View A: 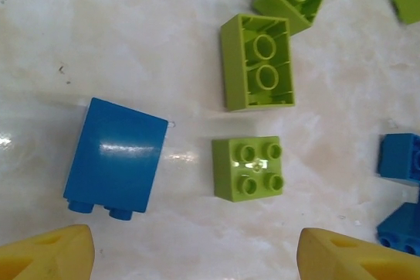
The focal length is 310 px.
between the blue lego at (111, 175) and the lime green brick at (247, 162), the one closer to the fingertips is the blue lego.
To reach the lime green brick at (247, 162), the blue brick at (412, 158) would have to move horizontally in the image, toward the left.
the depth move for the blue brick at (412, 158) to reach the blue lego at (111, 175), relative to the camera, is closer
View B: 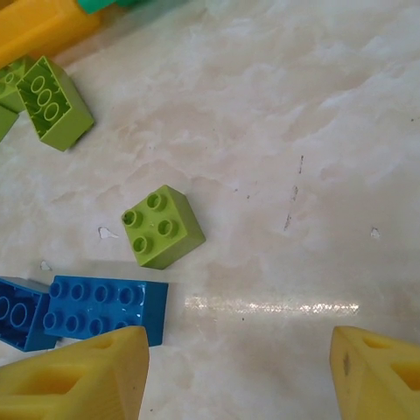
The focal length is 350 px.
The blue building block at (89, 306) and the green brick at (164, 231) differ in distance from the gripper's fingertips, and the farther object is the blue building block.
